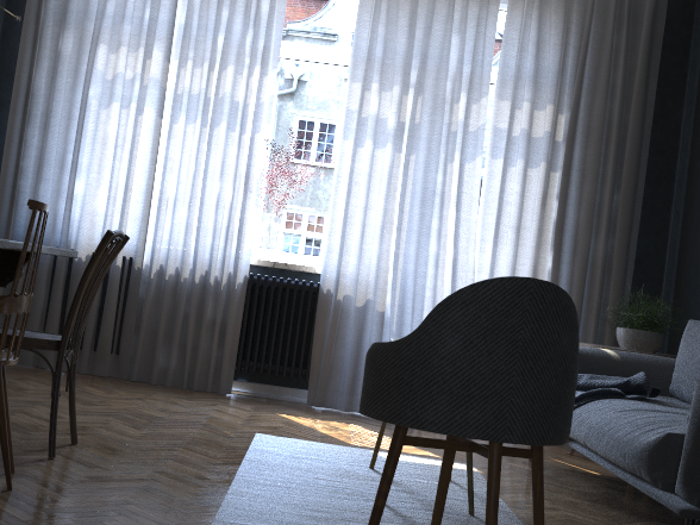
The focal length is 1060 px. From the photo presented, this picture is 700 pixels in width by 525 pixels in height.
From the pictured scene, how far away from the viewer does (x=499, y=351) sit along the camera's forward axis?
2.91 m

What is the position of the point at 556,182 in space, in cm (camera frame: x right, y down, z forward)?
(122, -48, 637)

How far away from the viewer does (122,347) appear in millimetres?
6327

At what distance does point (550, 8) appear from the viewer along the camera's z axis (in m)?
6.41

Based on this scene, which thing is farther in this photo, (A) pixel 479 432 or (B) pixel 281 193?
(B) pixel 281 193

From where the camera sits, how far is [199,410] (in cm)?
545

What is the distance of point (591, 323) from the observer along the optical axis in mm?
6355

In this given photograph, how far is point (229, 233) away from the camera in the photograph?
6296 mm

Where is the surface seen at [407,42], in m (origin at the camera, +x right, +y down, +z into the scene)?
(0.35, -1.33, 6.38)

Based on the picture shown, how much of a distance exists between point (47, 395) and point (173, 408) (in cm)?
64

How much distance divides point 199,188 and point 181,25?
3.34 ft

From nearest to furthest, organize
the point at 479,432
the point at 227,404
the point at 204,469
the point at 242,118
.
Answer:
the point at 479,432 < the point at 204,469 < the point at 227,404 < the point at 242,118

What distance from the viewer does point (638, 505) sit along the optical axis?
176 inches

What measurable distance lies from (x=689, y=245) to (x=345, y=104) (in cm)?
215

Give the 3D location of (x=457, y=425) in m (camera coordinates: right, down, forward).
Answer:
(0.29, 0.44, 2.92)

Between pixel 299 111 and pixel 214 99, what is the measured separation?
66cm

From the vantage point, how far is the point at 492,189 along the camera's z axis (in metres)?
6.39

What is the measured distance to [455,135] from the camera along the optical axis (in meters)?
6.35

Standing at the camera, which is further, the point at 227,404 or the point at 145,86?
the point at 145,86

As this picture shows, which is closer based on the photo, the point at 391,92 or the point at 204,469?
the point at 204,469

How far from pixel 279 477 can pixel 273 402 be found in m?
2.42

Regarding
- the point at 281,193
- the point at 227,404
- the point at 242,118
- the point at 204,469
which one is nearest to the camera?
the point at 204,469

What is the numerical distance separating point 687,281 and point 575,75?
138 cm
